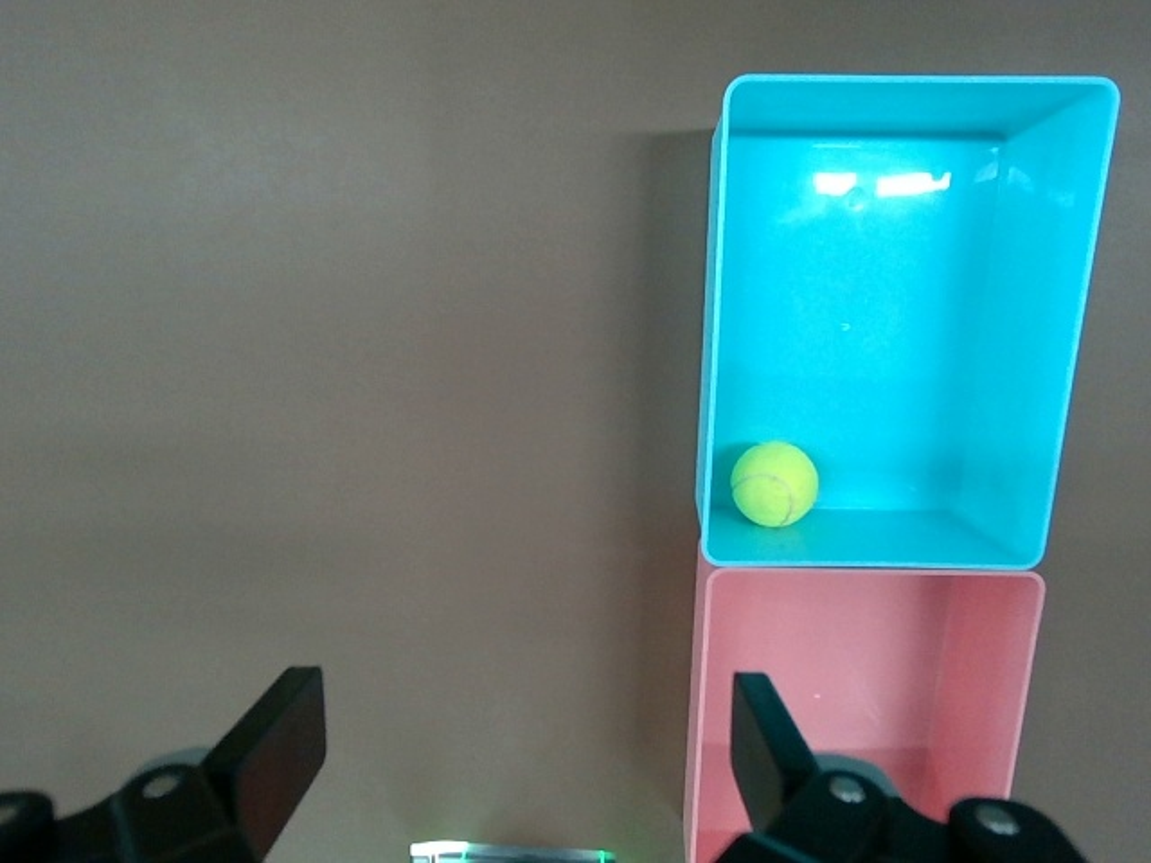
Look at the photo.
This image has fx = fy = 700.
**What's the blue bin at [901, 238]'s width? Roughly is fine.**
10 inches

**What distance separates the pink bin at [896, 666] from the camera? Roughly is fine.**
24 inches

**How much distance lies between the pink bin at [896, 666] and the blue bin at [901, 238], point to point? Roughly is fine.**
14 inches

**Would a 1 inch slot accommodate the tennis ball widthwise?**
No

